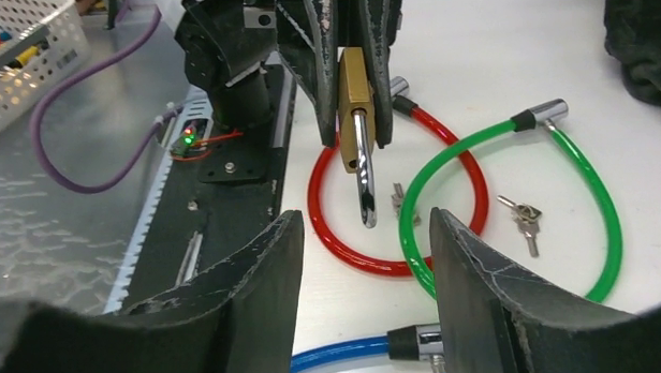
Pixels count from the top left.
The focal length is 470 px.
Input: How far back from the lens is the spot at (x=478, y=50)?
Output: It's about 22.8 in away.
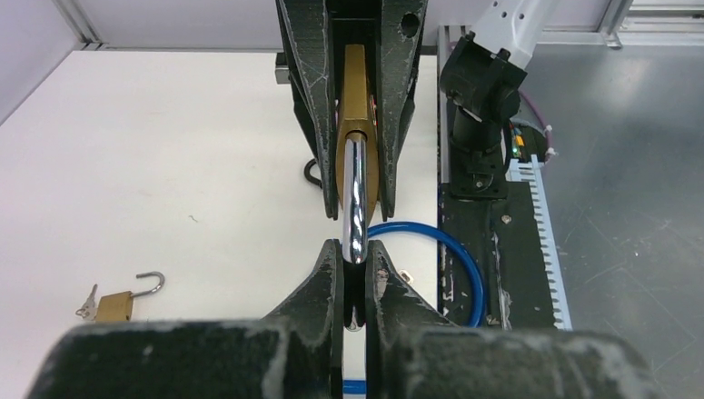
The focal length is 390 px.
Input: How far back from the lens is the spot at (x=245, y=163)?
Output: It's about 21.9 in away.
